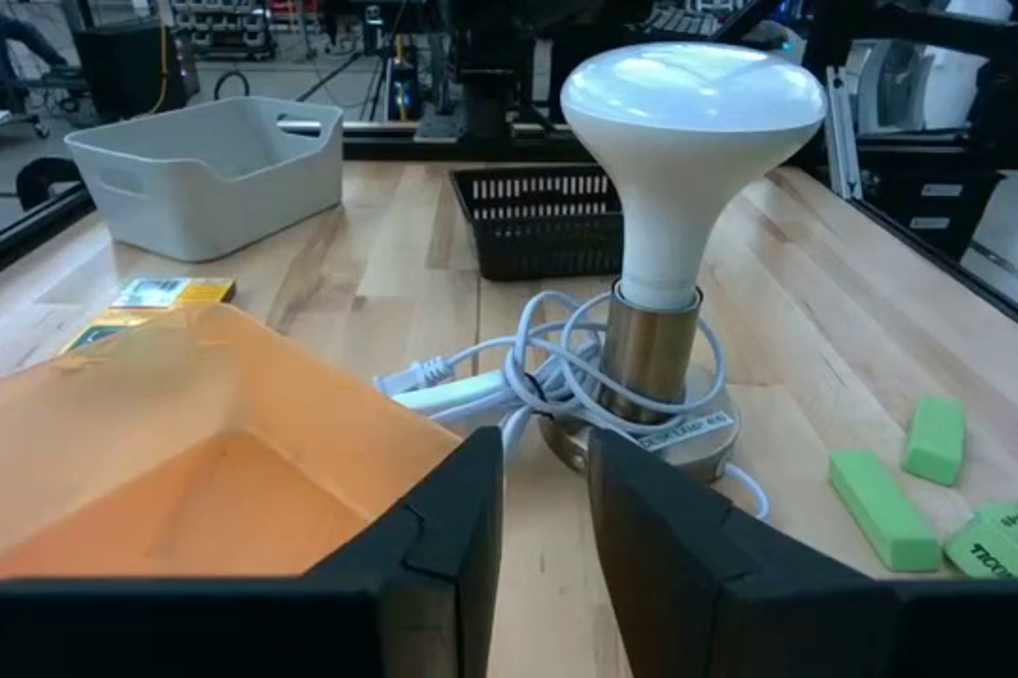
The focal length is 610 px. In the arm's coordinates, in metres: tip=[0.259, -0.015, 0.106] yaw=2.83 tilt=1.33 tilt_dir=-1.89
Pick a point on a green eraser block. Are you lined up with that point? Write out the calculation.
Green eraser block: at (892, 524)
Where the gripper would land if lowered straight down: below the image
Gap right in the image ≈ 0.169 m
Gap up in the image ≈ 0.096 m
Image right, in the arm's axes = (cos(yaw), sin(yaw)) = (cos(2.83), sin(2.83)) = (-0.952, 0.307)
Image up, in the arm's axes = (-sin(yaw), cos(yaw)) = (-0.307, -0.952)
Move = gap right * image right + gap up * image up = 0.169 * (-0.952, 0.307) + 0.096 * (-0.307, -0.952) = (-0.190, -0.040) m
Target = tip + move = (0.259, -0.015) + (-0.190, -0.040) = (0.069, -0.055) m
Length of the move = sqrt((-0.190)^2 + (-0.040)^2) = 0.194 m
Lined up (within 0.02 m)? 0.194 >= 0.02, so no
